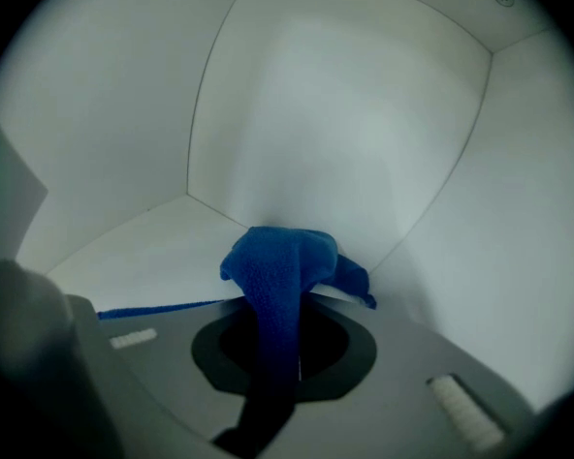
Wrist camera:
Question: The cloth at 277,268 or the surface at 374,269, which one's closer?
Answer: the cloth at 277,268

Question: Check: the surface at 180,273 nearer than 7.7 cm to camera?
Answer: no

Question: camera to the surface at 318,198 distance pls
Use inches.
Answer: 5.0 in

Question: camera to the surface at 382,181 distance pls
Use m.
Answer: 0.100 m

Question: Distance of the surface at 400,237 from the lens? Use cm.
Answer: 11.4 cm

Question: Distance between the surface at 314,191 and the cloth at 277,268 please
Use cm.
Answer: 7.4 cm

